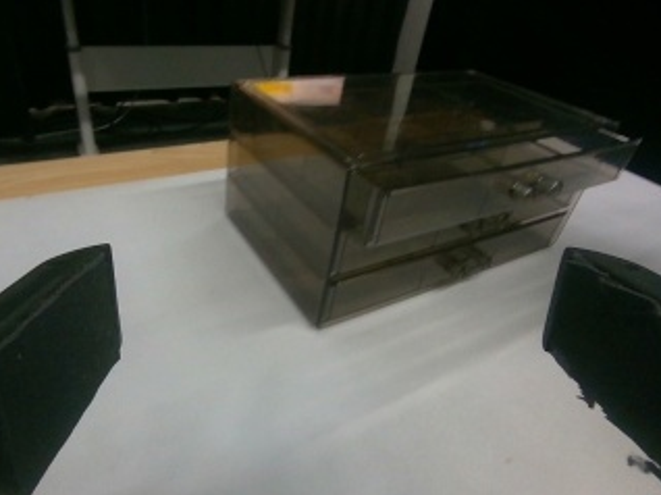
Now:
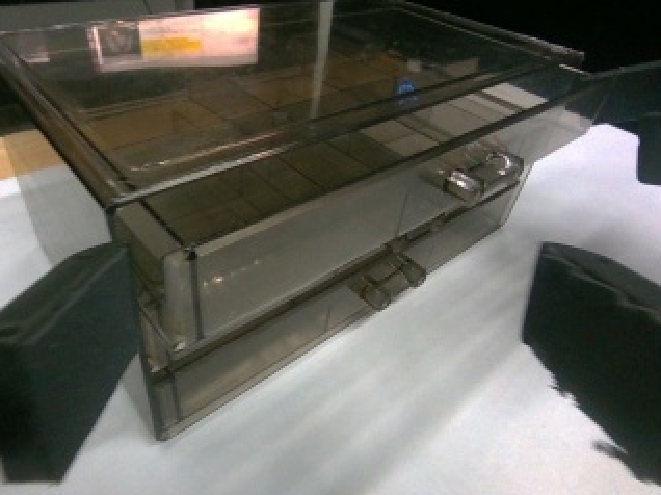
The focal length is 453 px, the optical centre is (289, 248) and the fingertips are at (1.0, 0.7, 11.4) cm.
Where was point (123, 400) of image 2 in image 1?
[292, 307]
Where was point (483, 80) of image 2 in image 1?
[539, 134]
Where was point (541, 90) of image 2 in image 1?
[580, 144]
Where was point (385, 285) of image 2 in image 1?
[462, 263]
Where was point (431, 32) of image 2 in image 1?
[509, 100]
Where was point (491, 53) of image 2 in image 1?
[551, 117]
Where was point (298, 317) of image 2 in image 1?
[406, 269]
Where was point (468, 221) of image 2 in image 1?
[524, 234]
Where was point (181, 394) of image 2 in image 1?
[335, 300]
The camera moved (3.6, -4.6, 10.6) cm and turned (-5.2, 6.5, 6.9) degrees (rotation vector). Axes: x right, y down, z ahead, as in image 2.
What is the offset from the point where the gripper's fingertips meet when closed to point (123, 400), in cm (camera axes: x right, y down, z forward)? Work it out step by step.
Same point in image 1: (292, 307)
Lens distortion: small
Without the rotation = (292, 307) rotated by (5.2, -6.5, -6.9) degrees = (245, 268)
Parallax in y = 268 - 400 = -132 px
Pixels from centre = 268 - 248 = 20 px
Depth = (focal length * move down - pixels from centre * move ahead) / parallax = (453 * (-4.6) - 20 * 10.6) / (-132) = (-2083.8 - 212) / (-132) = -2295.8 / (-132) = 17.4 cm
Right of the camera = (x - centre x) * depth / focal length = (123 - 289) * 17.4 / 453 = -6.4 cm
Down from the camera = (y - centre y) * depth / focal length = (400 - 248) * 17.4 / 453 = 5.8 cm
Offset = (right, down, depth) - fingertips = (-6.4, 5.8, 17.4) - (1.0, 0.7, 11.4) = (-7.4, 5.1, 6.0) cm
Would closing now pinch that exact spot? no
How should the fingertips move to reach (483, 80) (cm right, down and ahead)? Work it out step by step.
Same point in image 1: (539, 134)
Lens distortion: small, but the point shifts too little to triangulate reliably
Estimated depth ~ 17.6 cm
Right of the camera = (x - centre x) * depth / focal length = (483 - 289) * 17.6 / 453 = 7.5 cm
Down from the camera = (y - centre y) * depth / focal length = (80 - 248) * 17.6 / 453 = -6.5 cm
Offset = (right, down, depth) - fingertips = (7.5, -6.5, 17.6) - (1.0, 0.7, 11.4) = (6.5, -7.2, 6.2) cm
Would closing now pinch that exact spot? no
